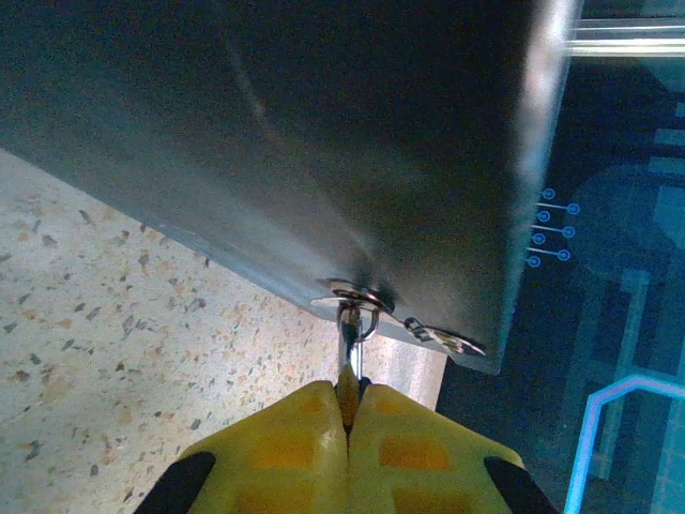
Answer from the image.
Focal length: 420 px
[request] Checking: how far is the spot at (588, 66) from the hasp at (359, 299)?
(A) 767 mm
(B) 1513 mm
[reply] (A) 767 mm
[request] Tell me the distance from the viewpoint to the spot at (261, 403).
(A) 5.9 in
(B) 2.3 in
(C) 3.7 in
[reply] (A) 5.9 in
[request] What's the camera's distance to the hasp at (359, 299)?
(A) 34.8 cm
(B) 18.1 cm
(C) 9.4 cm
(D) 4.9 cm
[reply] (C) 9.4 cm
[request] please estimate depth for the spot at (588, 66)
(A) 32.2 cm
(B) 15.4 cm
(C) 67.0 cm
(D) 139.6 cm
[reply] (C) 67.0 cm
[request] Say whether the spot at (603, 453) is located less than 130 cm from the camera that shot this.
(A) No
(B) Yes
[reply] (B) Yes
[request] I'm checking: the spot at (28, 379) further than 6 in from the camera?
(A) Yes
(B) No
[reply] (B) No
